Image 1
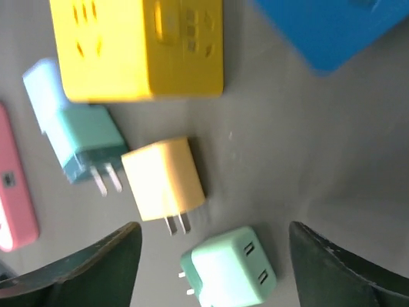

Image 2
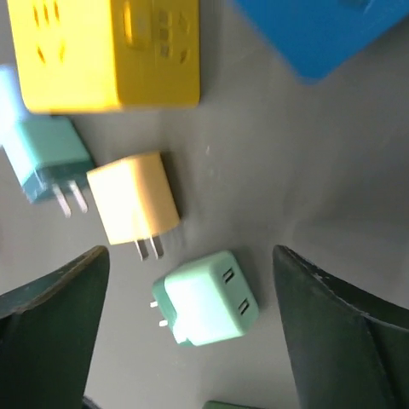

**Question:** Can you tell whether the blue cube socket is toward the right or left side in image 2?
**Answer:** left

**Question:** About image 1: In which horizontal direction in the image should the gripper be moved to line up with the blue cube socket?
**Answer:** left

